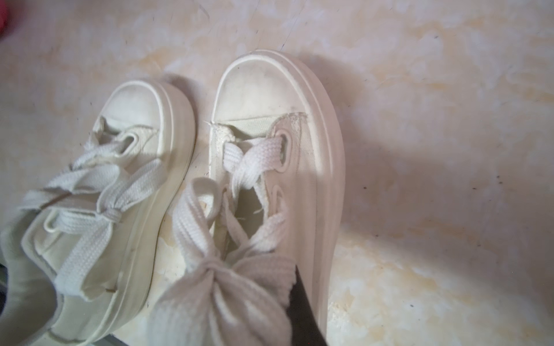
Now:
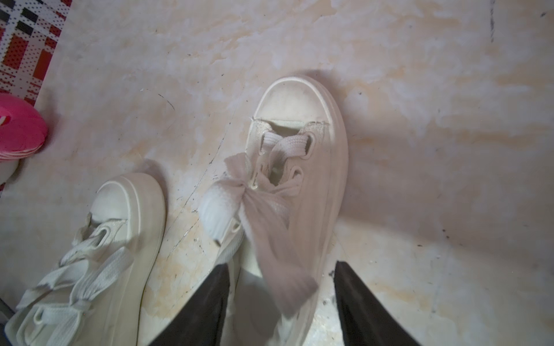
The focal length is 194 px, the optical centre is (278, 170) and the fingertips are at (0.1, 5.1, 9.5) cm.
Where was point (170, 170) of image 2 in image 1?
[201, 89]
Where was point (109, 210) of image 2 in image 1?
[136, 114]
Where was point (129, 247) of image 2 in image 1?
[163, 161]
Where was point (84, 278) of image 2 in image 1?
[114, 185]
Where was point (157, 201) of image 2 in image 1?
[189, 119]
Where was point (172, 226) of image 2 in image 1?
[203, 152]
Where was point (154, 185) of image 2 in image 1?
[185, 101]
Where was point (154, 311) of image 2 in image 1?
[176, 242]
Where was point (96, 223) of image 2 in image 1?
[113, 131]
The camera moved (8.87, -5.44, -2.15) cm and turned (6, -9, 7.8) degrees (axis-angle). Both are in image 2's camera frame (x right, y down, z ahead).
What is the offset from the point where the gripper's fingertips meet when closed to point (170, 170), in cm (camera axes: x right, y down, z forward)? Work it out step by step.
Same point in image 1: (201, 89)
Lens distortion: small
Without the rotation = (201, 89) rotated by (-6, 9, -7.8) degrees = (228, 123)
Shift in x = 228 - 170 = 58 px
Pixels from centre = 228 - 278 = -50 px
Depth = (focal length · move right - pixels from centre · move ahead) / shift = (194 · 8.87 - (-50) · (-2.15)) / 58 = (1720.78 - 107.5) / 58 = 1613.28 / 58 = 27.8 cm
Right of the camera = (x - centre x) · depth / focal length = (170 - 278) · 27.8 / 194 = -15.5 cm
Down from the camera = (y - centre y) · depth / focal length = (170 - 170) · 27.8 / 194 = 0.0 cm
From the fingertips = (right, down, depth) - fingertips = (-15.5, 0.0, 27.8) - (0.1, 5.1, 9.5) = (-15.6, -5.1, 18.3) cm
Is that point where the fingertips would close? no
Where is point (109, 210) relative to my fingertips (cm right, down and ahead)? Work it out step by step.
Same point in image 1: (136, 114)
Lens distortion: small
Without the rotation = (136, 114) rotated by (-6, 9, -7.8) degrees = (176, 155)
Shift in x = 176 - 109 = 67 px
Pixels from centre = 176 - 278 = -102 px
Depth = (focal length · move right - pixels from centre · move ahead) / shift = (194 · 8.87 - (-102) · (-2.15)) / 67 = (1720.78 - 219.3) / 67 = 1501.48 / 67 = 22.4 cm
Right of the camera ≈ -19.6 cm
Down from the camera ≈ 4.3 cm
From the fingertips = (right, down, depth) - fingertips = (-19.6, 4.3, 22.4) - (0.1, 5.1, 9.5) = (-19.7, -0.8, 12.9) cm
Is that point where the fingertips would close? no
